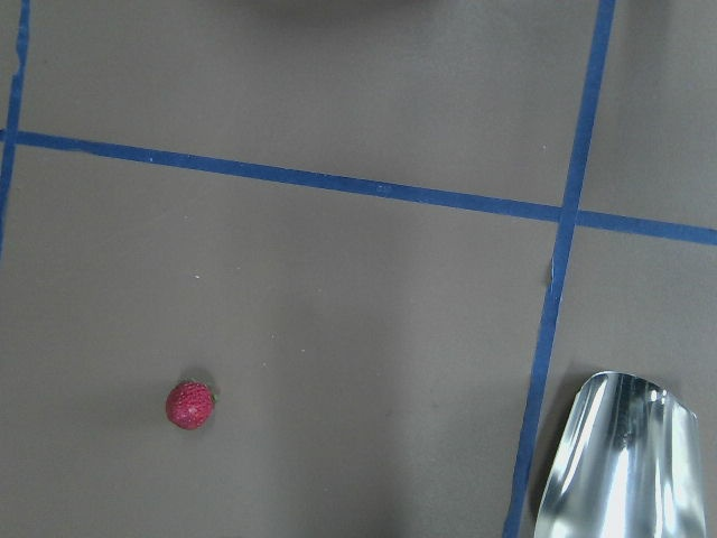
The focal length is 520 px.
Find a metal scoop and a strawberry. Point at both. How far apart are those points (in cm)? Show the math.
Metal scoop: pixel (625, 473), depth ≈ 31.7 cm
Strawberry: pixel (191, 400), depth ≈ 34.7 cm
Offset in the image plane ≈ 27.9 cm
Depth offset = 34.7 − 31.7 = 3.0 cm
Distance = √(offset in the image plane² + depth offset²) = √(27.9² + 3.0²) = 28.1 cm
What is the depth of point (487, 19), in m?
0.334
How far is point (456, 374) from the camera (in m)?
0.346
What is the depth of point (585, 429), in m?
0.325
